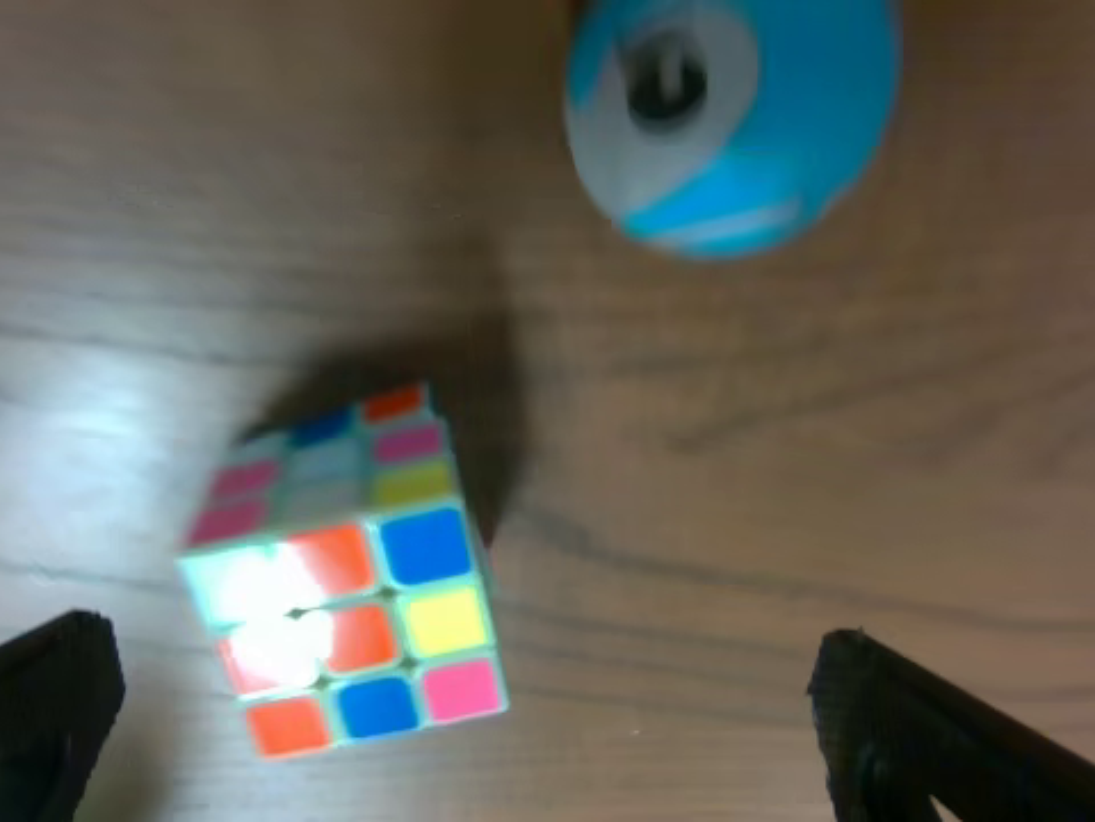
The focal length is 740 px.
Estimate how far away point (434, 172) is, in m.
0.17
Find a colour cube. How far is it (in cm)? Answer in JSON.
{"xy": [331, 562], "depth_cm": 14.2}
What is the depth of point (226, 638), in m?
0.15
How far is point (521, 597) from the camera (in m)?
0.22
